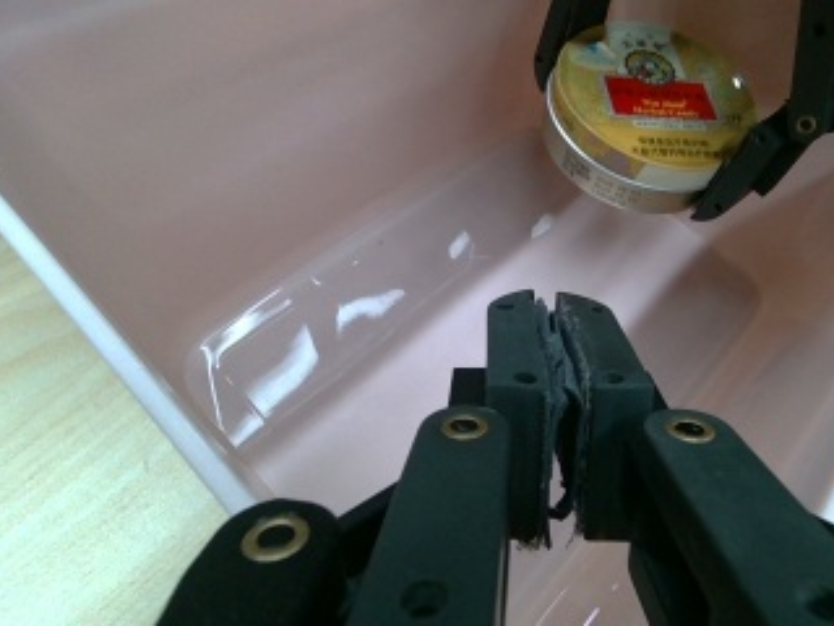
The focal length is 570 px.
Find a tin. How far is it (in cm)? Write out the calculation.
Position in the image: (650, 118)
Edges: (554, 68), (722, 163)
Span in pixels = √((722 − 554)² + (163 − 68)²) = 193 px
Physical span ≈ 6.2 cm
Distance from the camera = focal length × physical span / span in pixels = 570 × 6.2 / 193 = 18.3 cm
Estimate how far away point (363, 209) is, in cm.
24.2
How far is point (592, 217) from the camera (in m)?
0.263
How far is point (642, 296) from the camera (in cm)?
24.4
